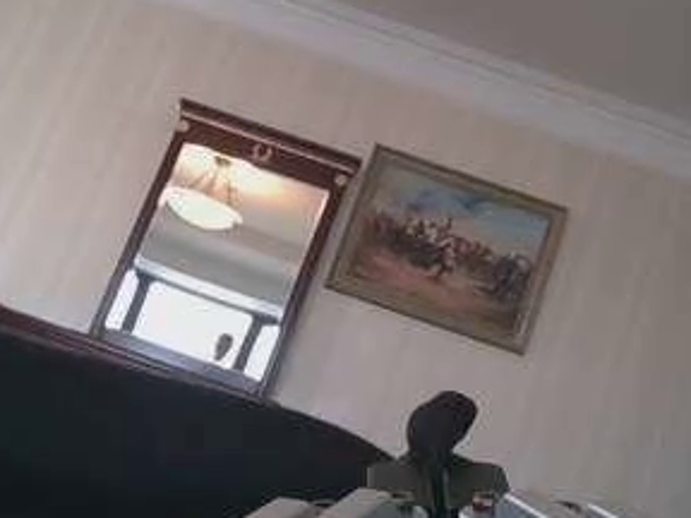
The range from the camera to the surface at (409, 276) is 362cm.
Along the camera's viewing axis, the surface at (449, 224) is 367cm out.
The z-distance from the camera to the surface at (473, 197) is 369cm.
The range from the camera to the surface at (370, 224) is 366cm.
